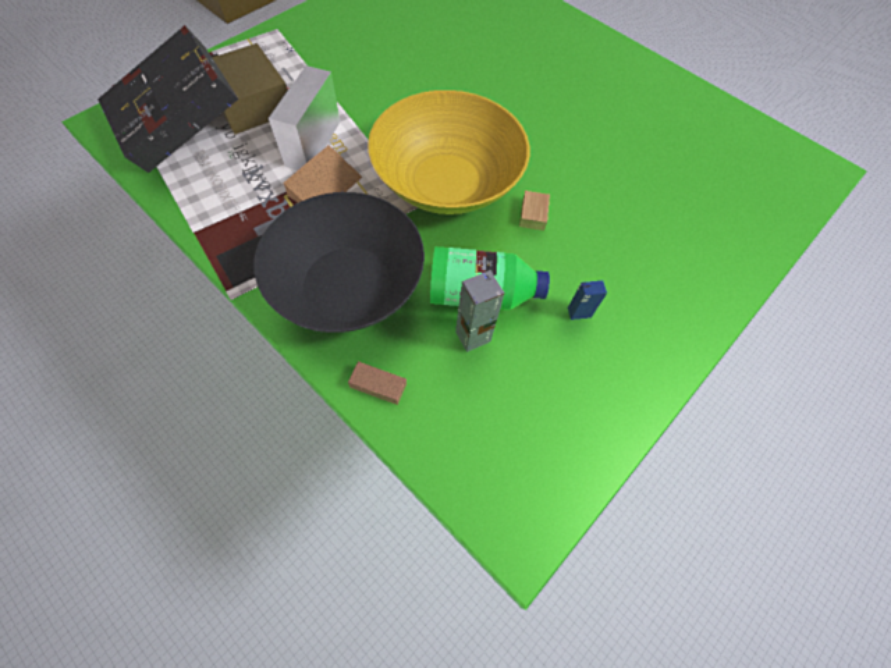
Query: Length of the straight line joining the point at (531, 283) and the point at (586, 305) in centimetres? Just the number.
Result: 6.5
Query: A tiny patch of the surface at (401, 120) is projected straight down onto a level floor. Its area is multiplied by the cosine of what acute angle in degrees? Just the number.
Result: 60
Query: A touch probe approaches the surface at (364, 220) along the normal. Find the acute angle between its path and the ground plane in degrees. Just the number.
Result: 37
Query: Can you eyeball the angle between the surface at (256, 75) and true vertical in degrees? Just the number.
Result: 90
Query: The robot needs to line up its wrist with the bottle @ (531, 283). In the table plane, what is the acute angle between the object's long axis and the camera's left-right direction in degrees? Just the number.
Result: 5
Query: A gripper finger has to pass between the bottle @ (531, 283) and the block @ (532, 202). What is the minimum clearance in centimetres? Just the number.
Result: 7.3
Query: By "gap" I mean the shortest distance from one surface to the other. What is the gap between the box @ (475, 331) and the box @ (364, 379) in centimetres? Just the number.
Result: 7.2
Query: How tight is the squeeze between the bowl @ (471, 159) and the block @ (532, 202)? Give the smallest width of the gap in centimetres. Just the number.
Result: 2.5
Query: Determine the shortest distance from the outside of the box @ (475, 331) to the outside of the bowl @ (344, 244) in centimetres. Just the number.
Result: 4.7
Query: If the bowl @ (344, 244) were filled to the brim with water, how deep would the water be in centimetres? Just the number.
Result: 5.2
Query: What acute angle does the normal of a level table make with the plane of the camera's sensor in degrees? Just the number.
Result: 64
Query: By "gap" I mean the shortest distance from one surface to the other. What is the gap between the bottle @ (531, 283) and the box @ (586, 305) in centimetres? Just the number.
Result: 3.0
